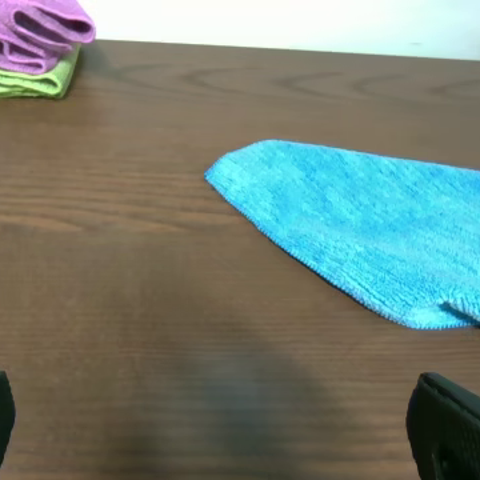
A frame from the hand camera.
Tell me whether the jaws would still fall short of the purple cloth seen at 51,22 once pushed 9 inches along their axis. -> Yes.
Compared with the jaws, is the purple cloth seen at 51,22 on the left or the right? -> My answer: left.
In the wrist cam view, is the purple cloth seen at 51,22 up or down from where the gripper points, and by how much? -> Should be 3.1 inches up.
